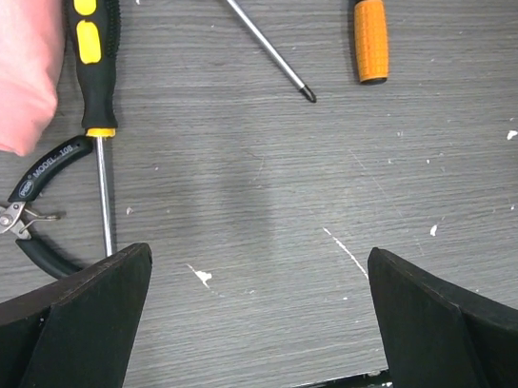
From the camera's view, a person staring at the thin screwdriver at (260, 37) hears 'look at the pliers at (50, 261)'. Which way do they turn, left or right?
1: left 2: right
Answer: 1: left
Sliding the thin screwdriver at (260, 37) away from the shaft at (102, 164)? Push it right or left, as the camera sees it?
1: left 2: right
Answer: 2: right
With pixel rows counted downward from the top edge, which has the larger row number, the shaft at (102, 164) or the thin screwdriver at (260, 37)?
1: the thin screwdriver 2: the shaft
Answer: 2: the shaft
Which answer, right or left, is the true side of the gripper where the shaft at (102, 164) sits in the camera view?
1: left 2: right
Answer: 1: left
